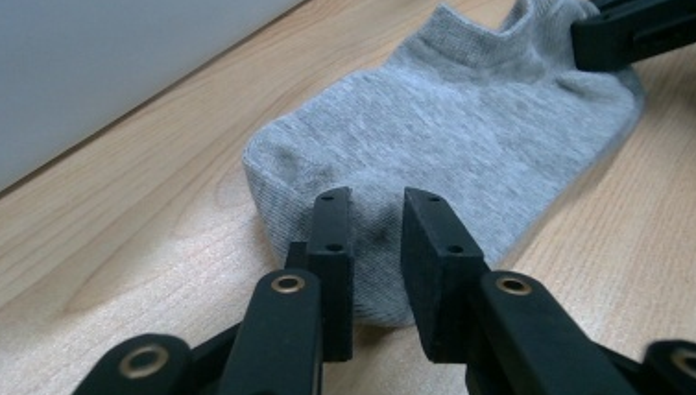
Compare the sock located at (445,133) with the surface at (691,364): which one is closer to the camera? The nearer to the camera, of the sock located at (445,133) and the surface at (691,364), is the surface at (691,364).
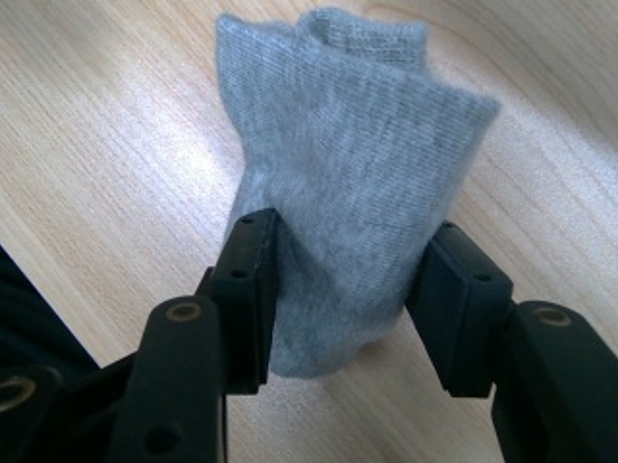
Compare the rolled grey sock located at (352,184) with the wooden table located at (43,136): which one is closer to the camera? The nearer to the camera, of the rolled grey sock located at (352,184) and the wooden table located at (43,136), is the rolled grey sock.
